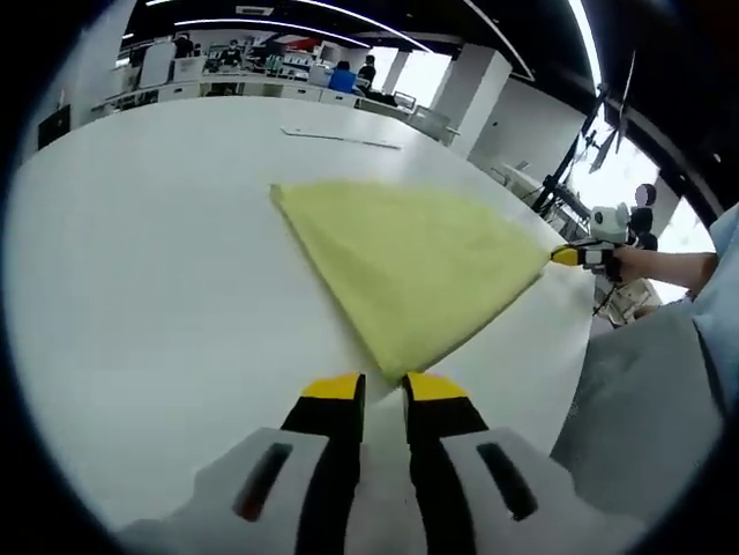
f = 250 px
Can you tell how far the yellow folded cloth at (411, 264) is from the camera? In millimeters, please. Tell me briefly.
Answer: About 216 mm from the camera.
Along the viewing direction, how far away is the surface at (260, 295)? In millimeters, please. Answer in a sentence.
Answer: That's 141 mm.
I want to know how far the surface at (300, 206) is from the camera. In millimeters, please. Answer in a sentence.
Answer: The surface at (300, 206) sits about 221 mm away.
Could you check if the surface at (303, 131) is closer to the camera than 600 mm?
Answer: yes
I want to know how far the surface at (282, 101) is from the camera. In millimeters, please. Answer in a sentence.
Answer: That's 680 mm.
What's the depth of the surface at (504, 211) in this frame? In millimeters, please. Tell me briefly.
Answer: Depth: 501 mm.
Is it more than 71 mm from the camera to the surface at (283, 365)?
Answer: yes
